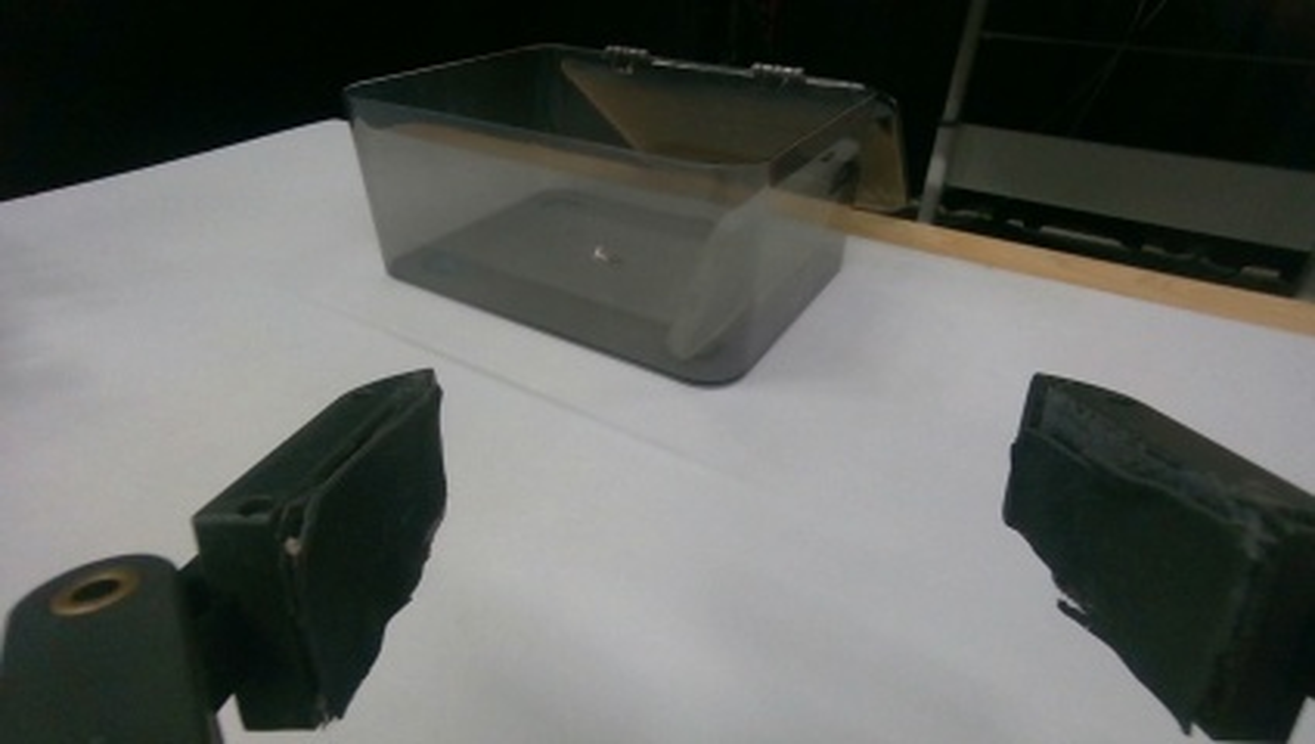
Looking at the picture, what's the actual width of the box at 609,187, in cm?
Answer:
roughly 25.3 centimetres
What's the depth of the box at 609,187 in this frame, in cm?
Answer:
roughly 26.7 centimetres
